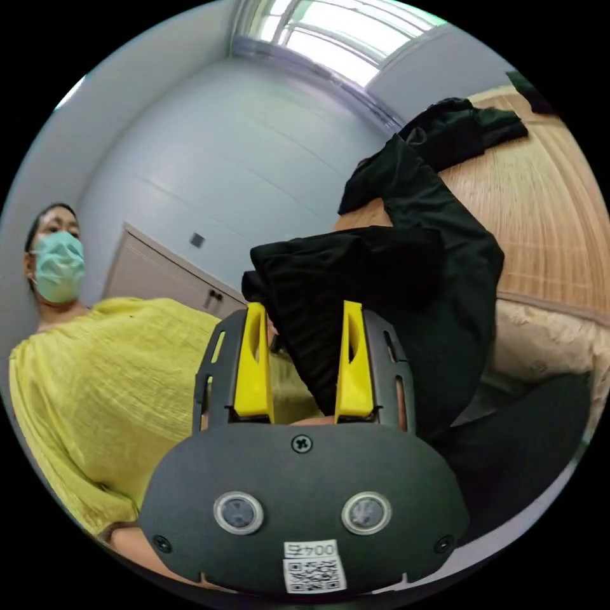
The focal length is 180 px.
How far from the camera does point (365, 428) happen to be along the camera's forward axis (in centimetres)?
4.6

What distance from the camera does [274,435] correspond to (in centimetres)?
4.5
